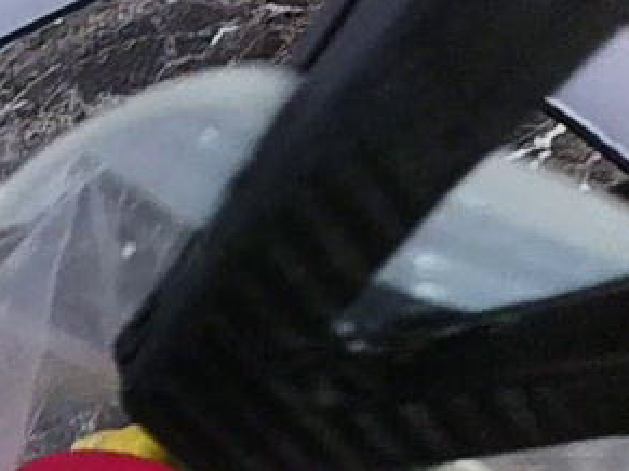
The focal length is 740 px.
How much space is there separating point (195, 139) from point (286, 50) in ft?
1.44

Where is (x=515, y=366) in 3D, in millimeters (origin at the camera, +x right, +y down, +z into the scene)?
(16, 10, 56)

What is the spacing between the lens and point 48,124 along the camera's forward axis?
0.42 m

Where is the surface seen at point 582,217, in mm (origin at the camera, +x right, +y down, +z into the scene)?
(22, -2, 58)

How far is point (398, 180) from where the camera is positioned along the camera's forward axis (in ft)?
0.15

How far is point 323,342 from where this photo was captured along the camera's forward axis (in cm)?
5.6

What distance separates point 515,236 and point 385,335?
0.01 m

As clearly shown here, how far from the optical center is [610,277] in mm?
60

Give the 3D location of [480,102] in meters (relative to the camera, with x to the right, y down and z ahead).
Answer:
(0.009, -0.008, 0.042)

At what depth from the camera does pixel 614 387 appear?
0.05 m

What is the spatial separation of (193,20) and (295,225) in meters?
0.47

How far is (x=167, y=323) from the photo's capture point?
5.4cm

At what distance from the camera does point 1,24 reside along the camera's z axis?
488 mm

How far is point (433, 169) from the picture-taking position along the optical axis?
44 millimetres

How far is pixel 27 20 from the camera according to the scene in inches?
19.82

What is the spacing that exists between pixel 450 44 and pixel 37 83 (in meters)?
0.45
